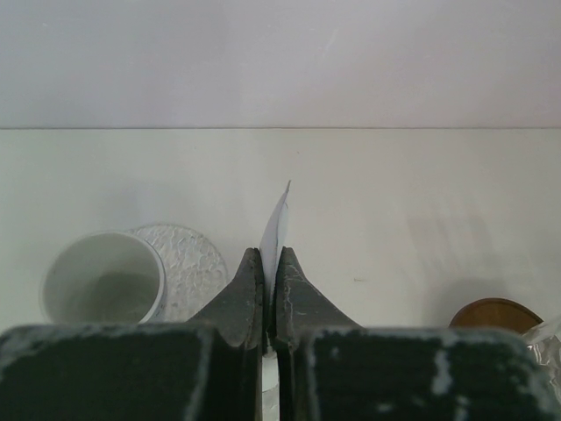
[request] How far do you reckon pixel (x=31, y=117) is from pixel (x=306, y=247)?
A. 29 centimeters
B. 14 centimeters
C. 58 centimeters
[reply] A
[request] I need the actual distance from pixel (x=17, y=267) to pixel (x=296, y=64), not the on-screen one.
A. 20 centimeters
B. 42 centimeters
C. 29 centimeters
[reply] C
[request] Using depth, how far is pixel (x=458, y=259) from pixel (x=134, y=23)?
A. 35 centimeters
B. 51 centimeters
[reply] A
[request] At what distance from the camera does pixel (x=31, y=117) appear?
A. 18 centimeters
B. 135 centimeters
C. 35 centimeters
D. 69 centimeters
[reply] C
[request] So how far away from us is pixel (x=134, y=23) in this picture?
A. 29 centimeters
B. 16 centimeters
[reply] A
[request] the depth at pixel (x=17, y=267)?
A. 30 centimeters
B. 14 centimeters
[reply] A
